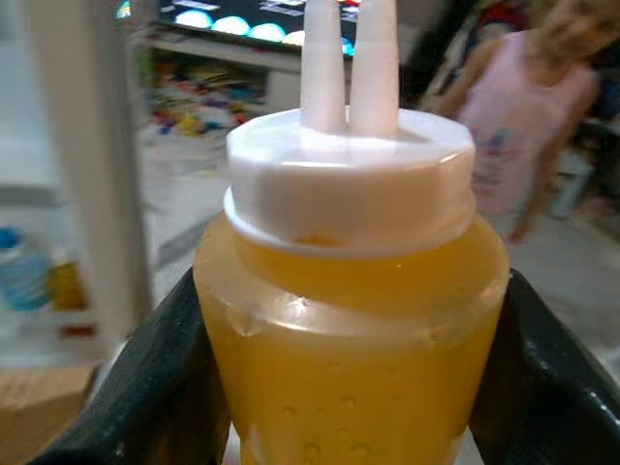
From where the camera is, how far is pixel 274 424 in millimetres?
62

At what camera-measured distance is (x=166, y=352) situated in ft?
0.188

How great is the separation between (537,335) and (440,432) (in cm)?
2.2

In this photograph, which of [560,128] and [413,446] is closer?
[413,446]

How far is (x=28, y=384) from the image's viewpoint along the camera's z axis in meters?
0.817

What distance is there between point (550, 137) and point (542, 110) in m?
0.076

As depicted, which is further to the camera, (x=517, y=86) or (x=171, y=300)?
(x=517, y=86)

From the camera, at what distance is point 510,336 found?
0.209 ft

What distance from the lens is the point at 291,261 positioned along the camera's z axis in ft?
0.190

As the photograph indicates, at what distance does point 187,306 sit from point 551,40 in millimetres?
1039

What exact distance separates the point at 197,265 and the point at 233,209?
0.011 m

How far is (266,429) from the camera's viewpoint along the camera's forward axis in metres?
0.064

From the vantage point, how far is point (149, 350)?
57 mm

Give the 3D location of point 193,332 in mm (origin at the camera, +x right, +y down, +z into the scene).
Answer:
(-18, 16, 60)

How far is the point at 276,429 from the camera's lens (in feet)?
0.206

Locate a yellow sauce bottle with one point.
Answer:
(351,291)

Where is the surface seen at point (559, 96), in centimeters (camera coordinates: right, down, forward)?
(59.0, -31.2, 91.8)
